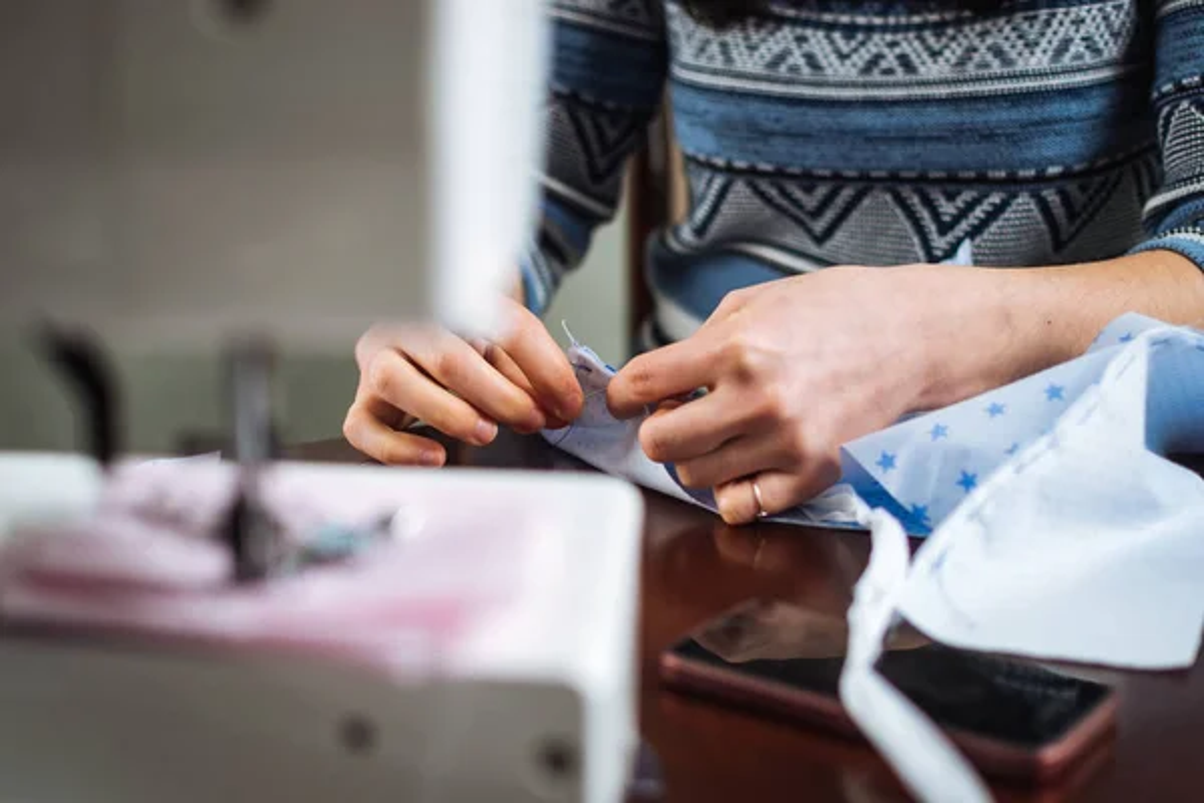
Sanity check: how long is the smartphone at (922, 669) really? 0.140 meters
